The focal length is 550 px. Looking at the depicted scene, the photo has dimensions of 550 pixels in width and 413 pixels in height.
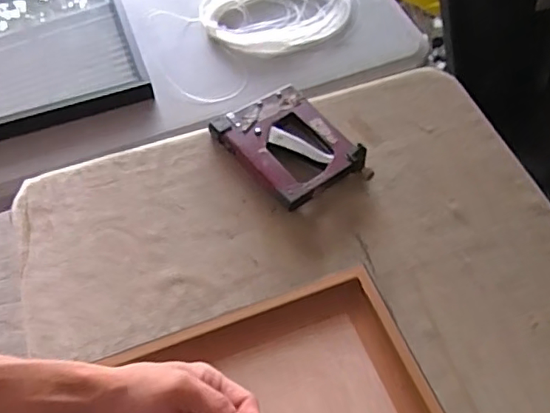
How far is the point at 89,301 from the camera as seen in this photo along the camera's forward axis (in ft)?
1.97

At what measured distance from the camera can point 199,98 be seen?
2.570ft

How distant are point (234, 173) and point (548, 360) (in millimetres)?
402

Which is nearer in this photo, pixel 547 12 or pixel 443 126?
pixel 443 126

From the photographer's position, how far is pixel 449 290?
60.4 centimetres

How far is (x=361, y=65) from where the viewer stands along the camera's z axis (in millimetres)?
809

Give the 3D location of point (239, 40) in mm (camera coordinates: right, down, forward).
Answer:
(-53, -251, 835)

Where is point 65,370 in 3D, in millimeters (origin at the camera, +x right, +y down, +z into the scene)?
(-143, 112, 376)

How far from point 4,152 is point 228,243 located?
36.1 cm

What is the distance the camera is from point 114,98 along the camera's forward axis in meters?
0.76

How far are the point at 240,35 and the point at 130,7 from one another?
227 mm

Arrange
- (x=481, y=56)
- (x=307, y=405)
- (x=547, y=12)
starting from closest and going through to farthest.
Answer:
(x=307, y=405), (x=547, y=12), (x=481, y=56)

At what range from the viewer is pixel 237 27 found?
84.8cm

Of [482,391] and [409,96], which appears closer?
[482,391]

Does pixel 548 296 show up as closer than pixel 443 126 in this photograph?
Yes

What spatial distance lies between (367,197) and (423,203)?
0.221ft

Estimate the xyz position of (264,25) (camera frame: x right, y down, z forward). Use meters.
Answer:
(-0.016, -0.277, 0.846)

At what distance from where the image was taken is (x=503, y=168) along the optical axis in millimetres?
686

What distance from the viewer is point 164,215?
66.2 centimetres

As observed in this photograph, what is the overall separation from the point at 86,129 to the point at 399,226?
44.8 cm

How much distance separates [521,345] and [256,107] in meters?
0.42

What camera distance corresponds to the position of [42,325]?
58.9cm

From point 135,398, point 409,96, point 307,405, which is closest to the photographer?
point 135,398
